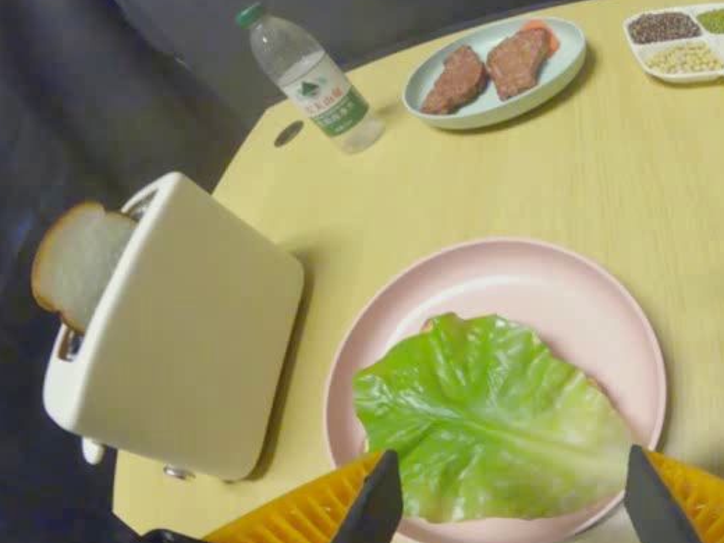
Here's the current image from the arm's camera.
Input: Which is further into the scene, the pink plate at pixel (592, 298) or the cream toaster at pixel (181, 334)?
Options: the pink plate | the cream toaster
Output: the cream toaster
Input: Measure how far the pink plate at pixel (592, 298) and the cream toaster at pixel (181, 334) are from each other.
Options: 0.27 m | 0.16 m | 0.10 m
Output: 0.27 m
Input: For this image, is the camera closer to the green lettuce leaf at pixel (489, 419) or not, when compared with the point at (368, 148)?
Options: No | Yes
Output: Yes
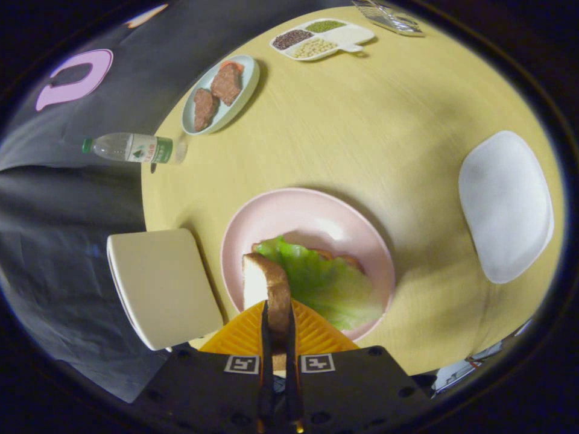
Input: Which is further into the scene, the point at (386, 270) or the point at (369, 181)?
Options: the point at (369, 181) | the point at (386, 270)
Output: the point at (369, 181)
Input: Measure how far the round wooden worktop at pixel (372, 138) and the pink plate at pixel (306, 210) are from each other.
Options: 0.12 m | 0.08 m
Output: 0.12 m
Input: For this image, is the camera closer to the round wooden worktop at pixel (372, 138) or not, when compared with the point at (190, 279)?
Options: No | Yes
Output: Yes
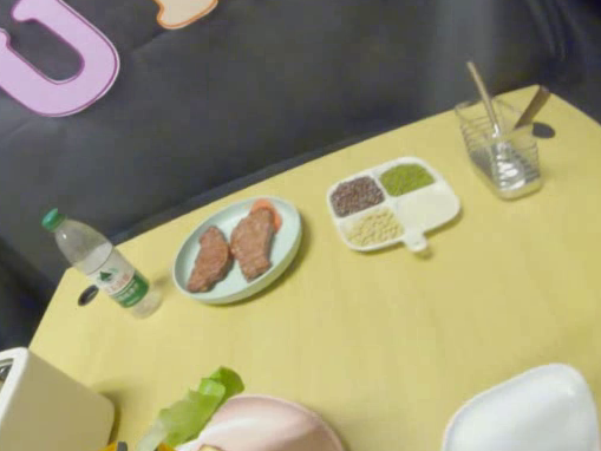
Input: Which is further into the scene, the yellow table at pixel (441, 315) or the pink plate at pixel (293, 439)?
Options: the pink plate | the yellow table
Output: the yellow table
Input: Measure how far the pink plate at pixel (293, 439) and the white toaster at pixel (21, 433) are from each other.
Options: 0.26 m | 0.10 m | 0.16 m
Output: 0.26 m
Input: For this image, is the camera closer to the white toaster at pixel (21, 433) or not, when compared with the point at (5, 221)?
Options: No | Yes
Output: Yes
